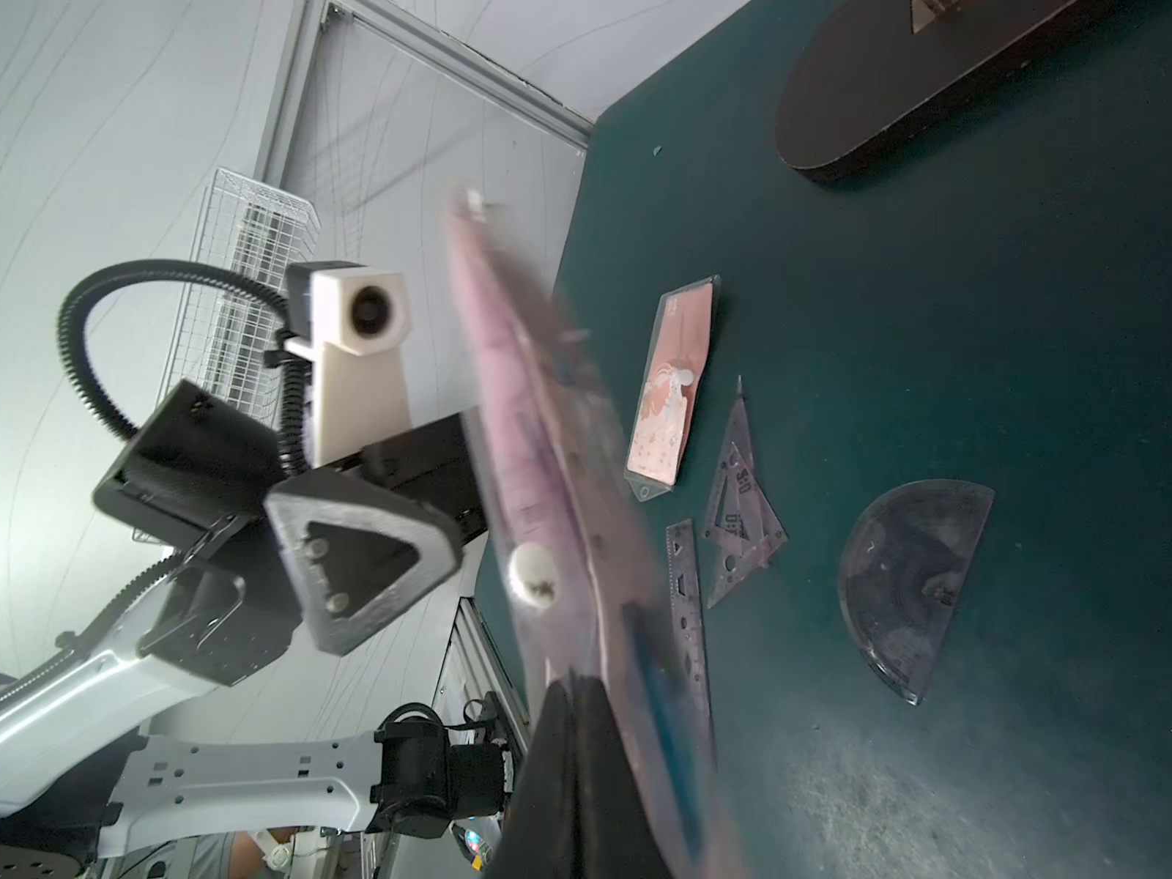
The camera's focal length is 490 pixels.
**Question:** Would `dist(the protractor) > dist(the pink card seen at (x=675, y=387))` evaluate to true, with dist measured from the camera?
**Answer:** no

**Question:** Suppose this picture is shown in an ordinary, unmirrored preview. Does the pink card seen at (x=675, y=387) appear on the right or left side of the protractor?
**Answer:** left

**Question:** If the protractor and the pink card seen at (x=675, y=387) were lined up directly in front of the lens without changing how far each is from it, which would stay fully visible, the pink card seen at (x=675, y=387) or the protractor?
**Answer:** the protractor

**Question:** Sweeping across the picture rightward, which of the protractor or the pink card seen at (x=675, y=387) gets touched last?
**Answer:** the protractor

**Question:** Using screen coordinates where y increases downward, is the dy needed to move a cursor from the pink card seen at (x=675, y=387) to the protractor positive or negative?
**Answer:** positive

